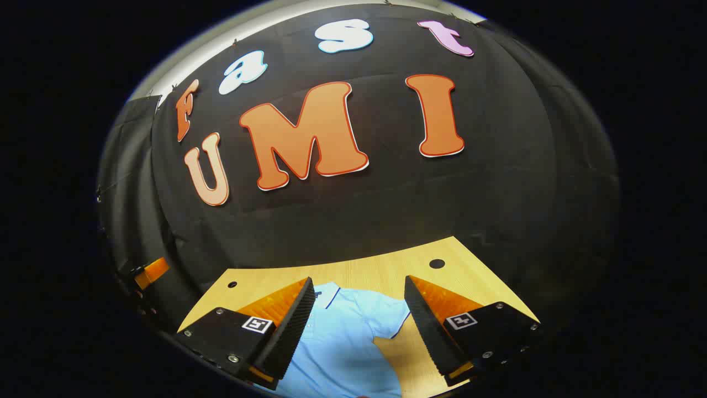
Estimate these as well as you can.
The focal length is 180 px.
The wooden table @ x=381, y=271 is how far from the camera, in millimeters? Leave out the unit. 535
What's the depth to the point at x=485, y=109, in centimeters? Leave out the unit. 40.3
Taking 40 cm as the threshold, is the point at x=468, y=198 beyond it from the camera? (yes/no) yes
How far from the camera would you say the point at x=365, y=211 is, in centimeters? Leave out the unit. 56.4
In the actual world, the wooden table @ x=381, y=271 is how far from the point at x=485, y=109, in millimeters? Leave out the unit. 730
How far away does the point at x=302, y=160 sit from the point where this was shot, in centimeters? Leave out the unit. 47.9
